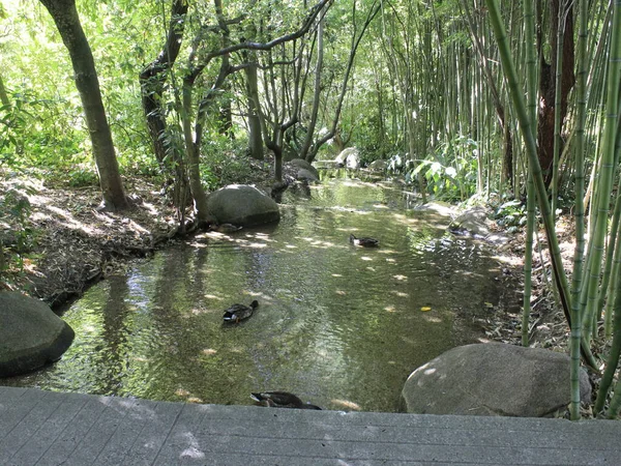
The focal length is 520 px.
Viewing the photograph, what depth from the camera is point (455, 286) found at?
4547 mm

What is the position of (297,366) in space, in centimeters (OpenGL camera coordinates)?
(-8, -79, -309)

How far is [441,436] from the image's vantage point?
1.71 m

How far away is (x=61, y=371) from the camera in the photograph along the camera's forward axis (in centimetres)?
297

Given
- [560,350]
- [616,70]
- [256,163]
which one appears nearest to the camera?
[616,70]

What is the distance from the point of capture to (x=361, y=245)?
5.77 metres

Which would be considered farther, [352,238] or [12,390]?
[352,238]

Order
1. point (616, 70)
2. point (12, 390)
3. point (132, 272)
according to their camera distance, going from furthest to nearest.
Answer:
point (132, 272) > point (12, 390) > point (616, 70)

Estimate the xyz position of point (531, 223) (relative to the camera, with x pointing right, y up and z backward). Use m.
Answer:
(0.83, 0.04, -1.94)

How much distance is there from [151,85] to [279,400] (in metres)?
4.30

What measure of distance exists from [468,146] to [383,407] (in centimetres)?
602

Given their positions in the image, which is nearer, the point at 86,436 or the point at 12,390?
the point at 86,436

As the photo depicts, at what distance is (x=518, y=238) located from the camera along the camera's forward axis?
5668 millimetres

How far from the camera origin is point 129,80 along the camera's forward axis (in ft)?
20.4

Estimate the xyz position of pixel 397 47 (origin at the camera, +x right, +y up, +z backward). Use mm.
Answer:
(1690, 3591, -10062)

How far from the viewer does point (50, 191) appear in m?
5.88

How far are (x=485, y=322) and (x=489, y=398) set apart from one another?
165 centimetres

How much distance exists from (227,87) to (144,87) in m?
3.59

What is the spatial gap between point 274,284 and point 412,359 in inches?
62.9

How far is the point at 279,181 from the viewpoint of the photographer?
9.98 metres

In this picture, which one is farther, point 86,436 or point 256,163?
point 256,163

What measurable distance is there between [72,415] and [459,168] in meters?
6.81

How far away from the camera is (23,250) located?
3.90 metres
